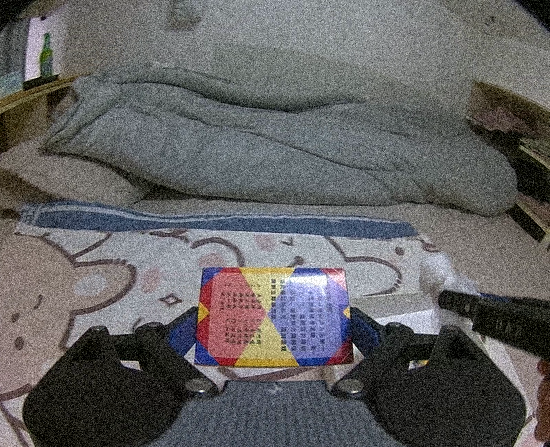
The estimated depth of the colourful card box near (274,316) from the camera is 125 mm.
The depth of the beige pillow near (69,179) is 410 mm.
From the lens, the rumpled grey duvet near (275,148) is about 625 mm away.
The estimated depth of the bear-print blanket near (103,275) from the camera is 365 mm.
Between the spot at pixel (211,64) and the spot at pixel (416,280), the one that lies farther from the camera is the spot at pixel (211,64).
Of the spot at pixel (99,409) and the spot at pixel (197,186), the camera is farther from the spot at pixel (197,186).
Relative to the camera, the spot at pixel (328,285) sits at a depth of 136 mm.
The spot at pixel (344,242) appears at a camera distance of 509 mm.
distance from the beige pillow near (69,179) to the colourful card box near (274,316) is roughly 564 mm
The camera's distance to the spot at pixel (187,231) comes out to 452 mm.
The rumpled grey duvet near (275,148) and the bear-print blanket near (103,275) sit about 496 mm from each other.
